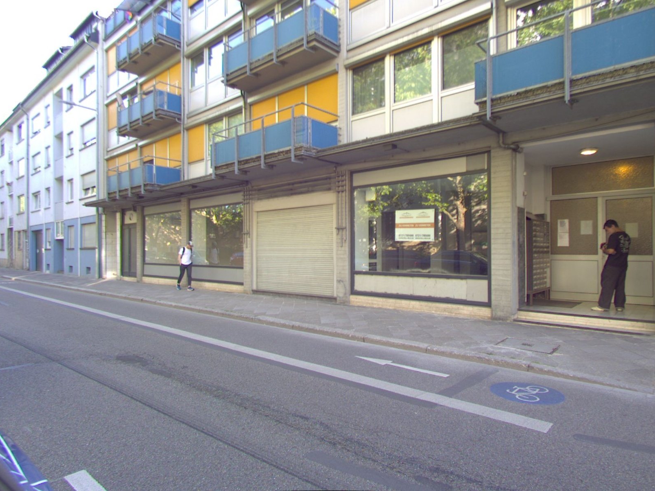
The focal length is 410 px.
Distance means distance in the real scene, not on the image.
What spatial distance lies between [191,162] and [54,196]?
17466mm

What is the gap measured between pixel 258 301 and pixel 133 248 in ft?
34.0

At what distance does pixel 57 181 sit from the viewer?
90.3 ft

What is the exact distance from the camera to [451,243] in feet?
48.8

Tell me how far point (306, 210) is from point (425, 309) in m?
4.39

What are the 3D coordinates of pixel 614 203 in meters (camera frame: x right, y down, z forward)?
(6.14, -0.86, 8.70)

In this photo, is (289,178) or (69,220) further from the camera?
(69,220)

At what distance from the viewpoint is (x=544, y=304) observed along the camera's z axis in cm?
845

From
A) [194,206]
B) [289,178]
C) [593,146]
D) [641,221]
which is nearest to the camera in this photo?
[593,146]

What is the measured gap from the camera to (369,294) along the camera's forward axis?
1009 centimetres

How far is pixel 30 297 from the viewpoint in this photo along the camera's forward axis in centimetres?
1480

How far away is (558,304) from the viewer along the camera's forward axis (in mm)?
8595

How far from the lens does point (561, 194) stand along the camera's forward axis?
937cm

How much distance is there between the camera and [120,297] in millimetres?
14117

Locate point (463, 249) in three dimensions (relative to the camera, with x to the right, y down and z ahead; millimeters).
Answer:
(6492, 182, 19498)

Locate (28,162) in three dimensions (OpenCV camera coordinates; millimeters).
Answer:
(-23050, -6208, 31569)

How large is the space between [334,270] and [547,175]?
560cm

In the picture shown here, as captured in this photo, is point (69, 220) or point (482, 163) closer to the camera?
point (482, 163)

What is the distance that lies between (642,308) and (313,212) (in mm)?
7804

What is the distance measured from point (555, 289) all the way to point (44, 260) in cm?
3165

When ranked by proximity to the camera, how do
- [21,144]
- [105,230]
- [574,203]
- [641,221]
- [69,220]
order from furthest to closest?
1. [21,144]
2. [69,220]
3. [105,230]
4. [574,203]
5. [641,221]

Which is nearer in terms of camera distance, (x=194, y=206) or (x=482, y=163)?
(x=482, y=163)

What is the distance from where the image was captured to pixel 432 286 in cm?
895
